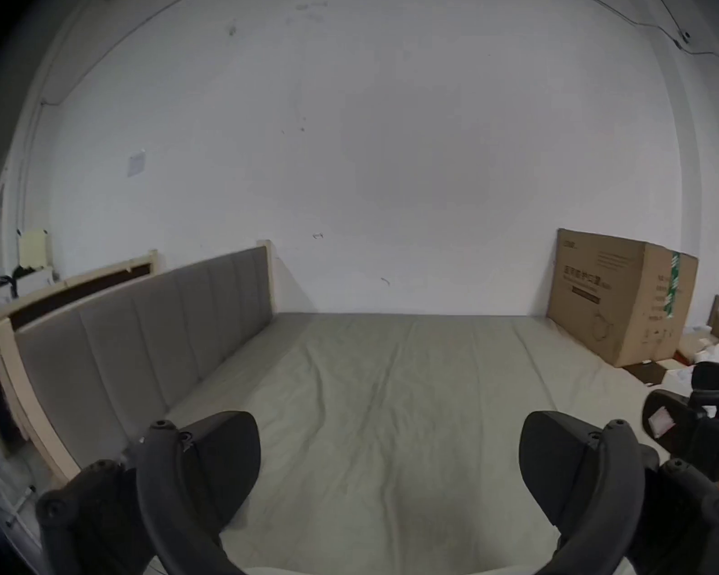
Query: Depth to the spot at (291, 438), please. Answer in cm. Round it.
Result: 50 centimetres
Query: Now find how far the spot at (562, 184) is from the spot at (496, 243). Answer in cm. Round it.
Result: 52 centimetres
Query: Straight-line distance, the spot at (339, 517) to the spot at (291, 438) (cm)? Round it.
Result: 22 centimetres
